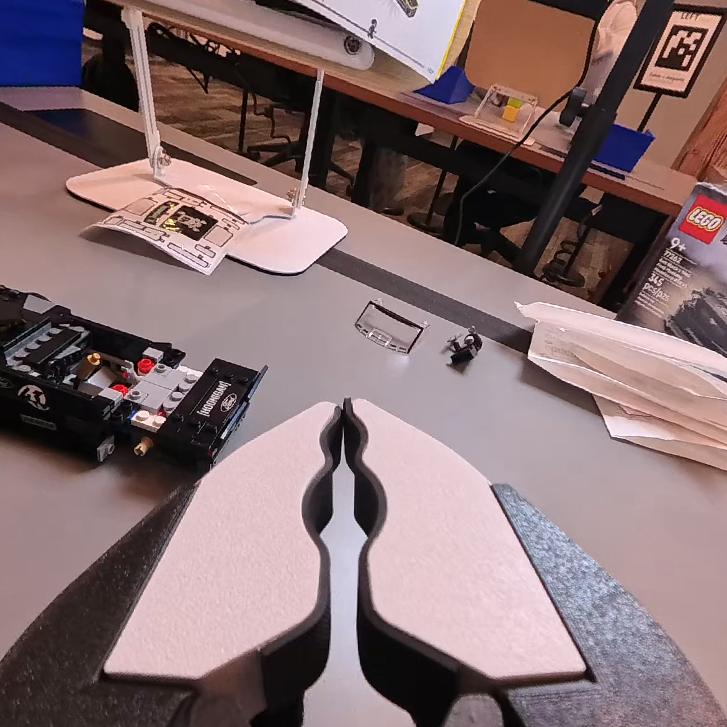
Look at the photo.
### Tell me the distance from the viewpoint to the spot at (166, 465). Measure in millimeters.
229 mm

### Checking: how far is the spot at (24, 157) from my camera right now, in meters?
0.483 m

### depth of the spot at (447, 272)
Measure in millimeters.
536 mm

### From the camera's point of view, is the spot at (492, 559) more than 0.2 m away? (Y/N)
N

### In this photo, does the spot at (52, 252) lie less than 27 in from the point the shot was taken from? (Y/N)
Y

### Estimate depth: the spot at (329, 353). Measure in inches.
13.7 in

